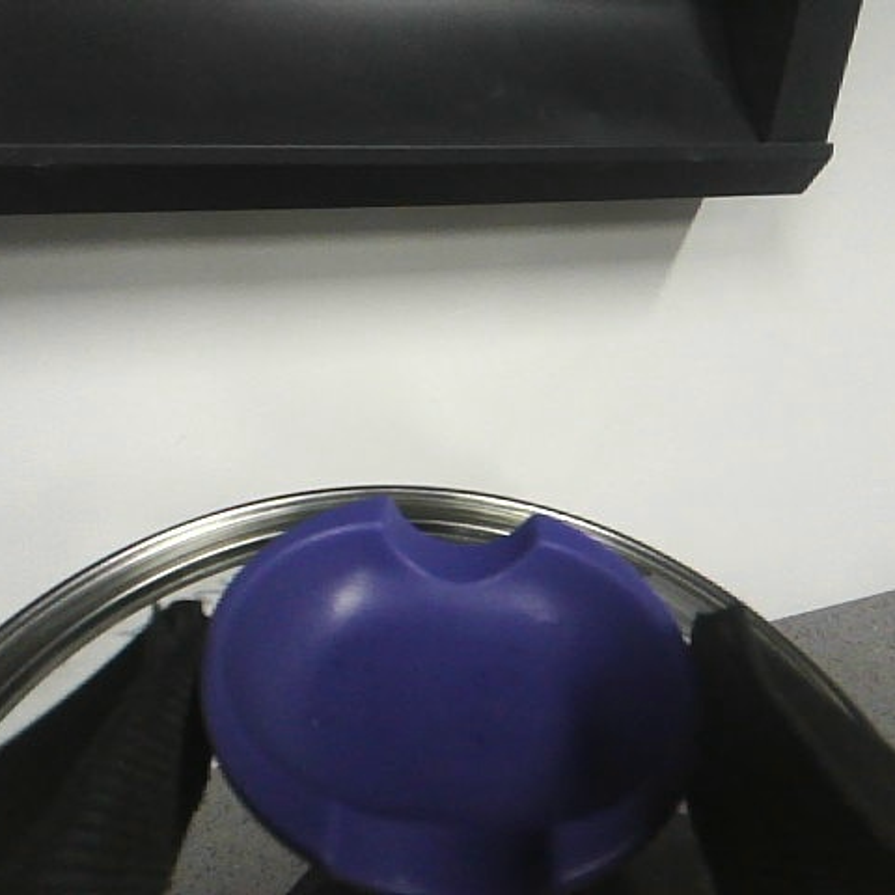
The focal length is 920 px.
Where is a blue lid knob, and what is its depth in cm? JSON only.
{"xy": [444, 716], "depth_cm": 11.6}
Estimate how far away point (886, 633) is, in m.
0.617
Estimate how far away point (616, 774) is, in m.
0.108
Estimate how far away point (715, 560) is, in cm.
58.4
